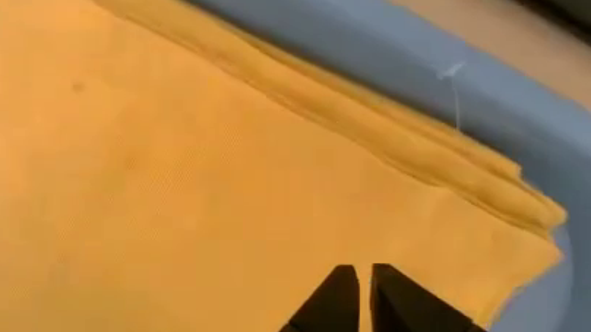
In the real scene, the spot at pixel (283, 136) and the napkin @ (108, 199) are separated by 4.9 centimeters, point to point.
The vector from the spot at pixel (498, 141) to the spot at pixel (95, 94) has a length of 10.7 centimeters.
Measured from the camera, the spot at pixel (144, 151) is 12.5 centimeters away.
